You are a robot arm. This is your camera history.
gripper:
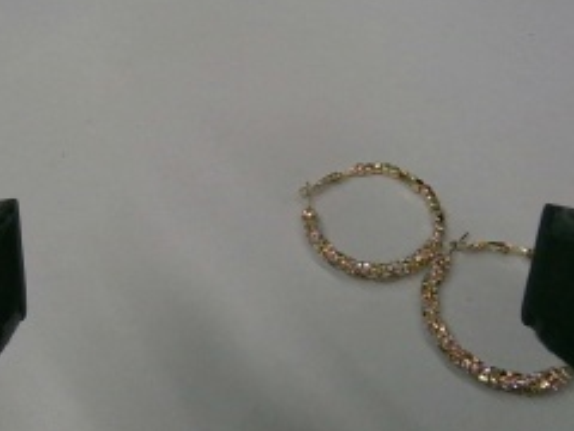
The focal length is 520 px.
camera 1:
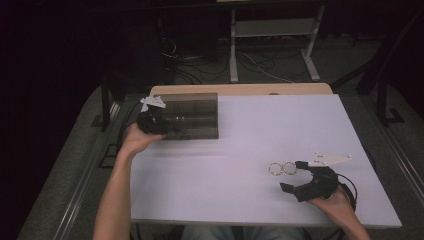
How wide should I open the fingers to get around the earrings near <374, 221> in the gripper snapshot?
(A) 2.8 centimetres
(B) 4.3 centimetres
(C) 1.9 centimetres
B
